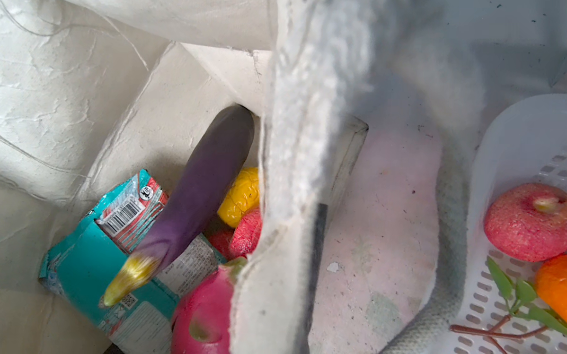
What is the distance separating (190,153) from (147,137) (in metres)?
0.039

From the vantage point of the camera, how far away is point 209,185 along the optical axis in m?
0.245

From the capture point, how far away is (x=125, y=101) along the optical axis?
231 mm

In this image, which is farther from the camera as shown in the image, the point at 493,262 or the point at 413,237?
the point at 413,237

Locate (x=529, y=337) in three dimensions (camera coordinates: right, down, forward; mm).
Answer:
(198, 123, 272)

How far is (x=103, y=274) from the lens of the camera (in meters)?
0.231

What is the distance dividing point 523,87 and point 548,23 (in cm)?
6.5

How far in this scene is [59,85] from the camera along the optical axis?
0.605 feet

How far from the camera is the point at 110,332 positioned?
0.232 metres

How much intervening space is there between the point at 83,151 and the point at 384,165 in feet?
0.908

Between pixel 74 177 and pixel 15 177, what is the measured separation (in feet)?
0.122

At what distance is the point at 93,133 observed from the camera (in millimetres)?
224

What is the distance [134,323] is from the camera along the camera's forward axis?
235 millimetres

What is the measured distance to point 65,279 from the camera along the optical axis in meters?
0.224

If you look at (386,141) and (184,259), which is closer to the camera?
(184,259)

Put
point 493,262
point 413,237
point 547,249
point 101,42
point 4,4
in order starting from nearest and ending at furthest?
1. point 4,4
2. point 101,42
3. point 547,249
4. point 493,262
5. point 413,237

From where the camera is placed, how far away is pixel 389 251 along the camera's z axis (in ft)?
1.053

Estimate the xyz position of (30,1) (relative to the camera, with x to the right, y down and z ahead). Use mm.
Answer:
(-121, -78, 146)

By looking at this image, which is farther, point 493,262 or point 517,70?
point 517,70

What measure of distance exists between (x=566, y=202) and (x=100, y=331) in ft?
1.223

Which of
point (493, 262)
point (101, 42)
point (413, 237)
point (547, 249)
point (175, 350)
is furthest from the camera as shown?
point (413, 237)

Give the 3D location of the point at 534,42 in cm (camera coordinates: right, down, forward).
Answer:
(23.8, -12.0, 34.1)

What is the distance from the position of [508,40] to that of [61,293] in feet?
1.513
